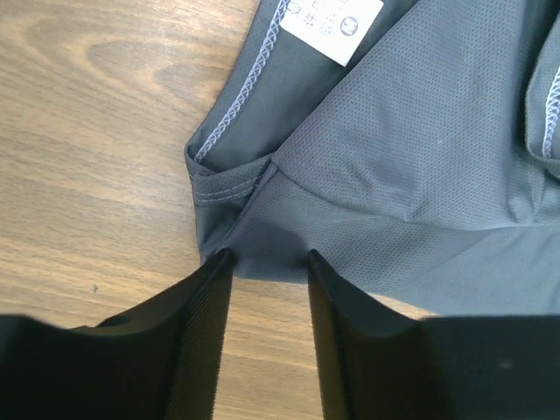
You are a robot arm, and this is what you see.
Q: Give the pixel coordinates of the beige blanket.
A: no beige blanket visible
Q: Locate a white label and estimate the distance from the camera (cm).
A: 332,26, 13.1 centimetres
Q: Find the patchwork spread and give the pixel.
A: patchwork spread not found
